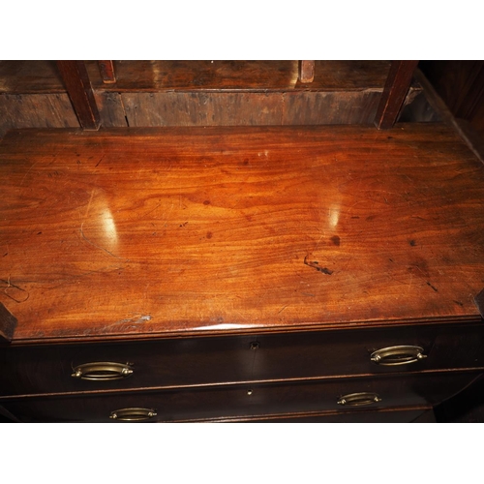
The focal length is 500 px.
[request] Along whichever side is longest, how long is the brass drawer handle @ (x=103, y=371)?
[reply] around 10.6 cm
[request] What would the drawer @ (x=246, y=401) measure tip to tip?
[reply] around 97.0 cm
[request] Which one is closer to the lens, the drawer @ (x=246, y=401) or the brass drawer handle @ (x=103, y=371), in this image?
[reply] the brass drawer handle
